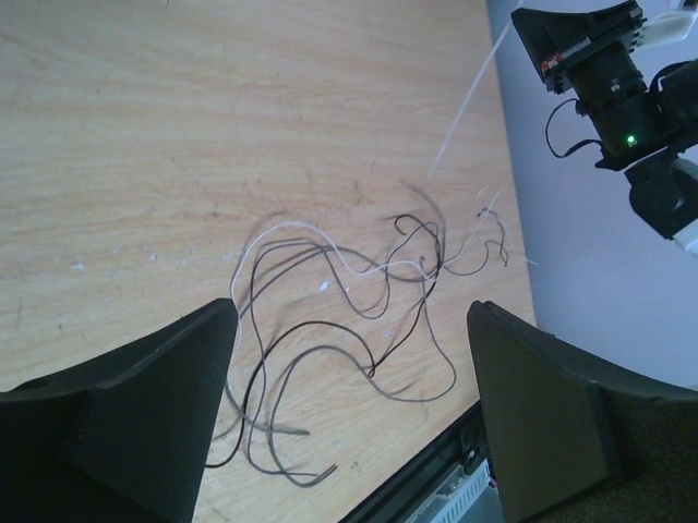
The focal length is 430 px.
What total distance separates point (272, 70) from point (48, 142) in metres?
0.22

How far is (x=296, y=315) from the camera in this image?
1.414ft

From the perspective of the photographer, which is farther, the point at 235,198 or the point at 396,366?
the point at 396,366

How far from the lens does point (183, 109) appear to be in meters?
0.36

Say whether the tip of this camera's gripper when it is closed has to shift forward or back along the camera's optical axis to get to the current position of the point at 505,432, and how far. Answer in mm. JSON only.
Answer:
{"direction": "back", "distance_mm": 41}

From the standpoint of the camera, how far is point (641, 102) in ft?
1.36

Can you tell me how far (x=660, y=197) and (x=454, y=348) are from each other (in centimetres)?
32.8

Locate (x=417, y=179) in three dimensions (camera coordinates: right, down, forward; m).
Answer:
(0.094, -0.117, 0.597)

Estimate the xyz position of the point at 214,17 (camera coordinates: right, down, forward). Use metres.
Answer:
(-0.125, -0.225, 0.390)

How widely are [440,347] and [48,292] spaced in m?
0.47

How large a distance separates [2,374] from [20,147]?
0.15m

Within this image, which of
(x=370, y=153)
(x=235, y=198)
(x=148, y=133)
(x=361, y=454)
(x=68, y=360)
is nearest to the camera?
(x=68, y=360)

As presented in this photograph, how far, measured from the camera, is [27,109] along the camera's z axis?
284 millimetres

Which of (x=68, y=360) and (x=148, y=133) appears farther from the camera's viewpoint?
(x=148, y=133)

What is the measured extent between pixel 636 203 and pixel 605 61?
147 millimetres

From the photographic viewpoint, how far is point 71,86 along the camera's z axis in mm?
303

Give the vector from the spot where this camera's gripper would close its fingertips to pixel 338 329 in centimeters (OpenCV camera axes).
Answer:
(-0.6, 5.6, 32.1)

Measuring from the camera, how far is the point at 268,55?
1.414 ft

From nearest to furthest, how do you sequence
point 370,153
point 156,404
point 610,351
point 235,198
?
point 156,404 < point 235,198 < point 370,153 < point 610,351

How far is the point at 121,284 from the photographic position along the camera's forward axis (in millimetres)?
317

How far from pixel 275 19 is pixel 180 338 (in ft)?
1.42

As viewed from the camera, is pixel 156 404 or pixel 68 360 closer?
pixel 156 404

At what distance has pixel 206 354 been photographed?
118 mm

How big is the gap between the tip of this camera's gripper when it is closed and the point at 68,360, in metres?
0.24

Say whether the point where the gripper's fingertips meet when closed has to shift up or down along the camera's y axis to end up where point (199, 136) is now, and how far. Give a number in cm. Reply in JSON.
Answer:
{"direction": "up", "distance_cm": 12.8}

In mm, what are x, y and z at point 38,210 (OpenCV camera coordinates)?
(-209, -35, 284)

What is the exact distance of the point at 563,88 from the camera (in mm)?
479
